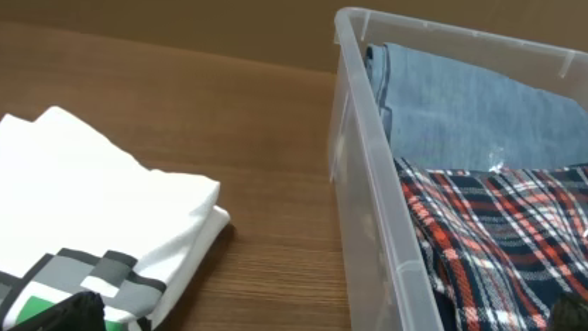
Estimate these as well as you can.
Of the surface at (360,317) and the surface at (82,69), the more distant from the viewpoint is the surface at (82,69).
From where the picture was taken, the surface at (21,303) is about 24.3 centimeters away.
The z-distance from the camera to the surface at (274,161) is 43.3 centimeters.
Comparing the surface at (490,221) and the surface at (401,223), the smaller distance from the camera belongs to the surface at (401,223).
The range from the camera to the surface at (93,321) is 9.5 centimeters.
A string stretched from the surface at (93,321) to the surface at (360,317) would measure 20.8 centimeters.
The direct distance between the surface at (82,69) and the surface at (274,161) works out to 25.3 centimeters.
